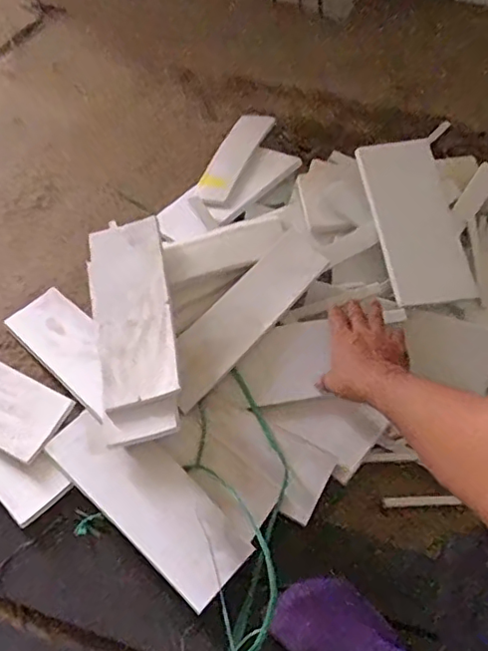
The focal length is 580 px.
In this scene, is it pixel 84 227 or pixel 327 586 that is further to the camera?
pixel 84 227

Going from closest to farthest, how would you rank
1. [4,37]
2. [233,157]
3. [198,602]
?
[198,602], [233,157], [4,37]

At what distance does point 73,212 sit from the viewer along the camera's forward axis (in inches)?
40.78

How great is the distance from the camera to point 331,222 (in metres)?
0.878

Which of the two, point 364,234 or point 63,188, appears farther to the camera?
point 63,188

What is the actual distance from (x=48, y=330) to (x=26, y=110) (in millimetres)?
569

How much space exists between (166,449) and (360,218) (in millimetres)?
429

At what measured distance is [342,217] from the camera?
0.874 metres

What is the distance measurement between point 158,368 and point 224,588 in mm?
276

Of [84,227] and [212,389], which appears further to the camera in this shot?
[84,227]

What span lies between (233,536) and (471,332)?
41.8 cm

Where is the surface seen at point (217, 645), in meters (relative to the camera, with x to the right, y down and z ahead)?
(-0.029, 0.356, 0.635)

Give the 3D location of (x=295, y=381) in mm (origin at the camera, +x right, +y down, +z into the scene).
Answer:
(69, 76, 785)

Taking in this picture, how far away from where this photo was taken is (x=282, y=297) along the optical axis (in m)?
0.817

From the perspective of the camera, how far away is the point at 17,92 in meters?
1.199

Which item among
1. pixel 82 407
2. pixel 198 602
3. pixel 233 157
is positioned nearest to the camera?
pixel 198 602

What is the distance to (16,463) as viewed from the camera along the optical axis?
729mm

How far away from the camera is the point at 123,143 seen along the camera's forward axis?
3.595 feet

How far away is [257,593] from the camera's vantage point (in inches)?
25.80

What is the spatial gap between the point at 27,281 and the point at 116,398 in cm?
34.8

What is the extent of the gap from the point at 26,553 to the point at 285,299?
0.464 meters

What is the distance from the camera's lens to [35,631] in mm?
646

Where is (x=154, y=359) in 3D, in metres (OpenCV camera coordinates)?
(-0.116, 0.045, 0.757)
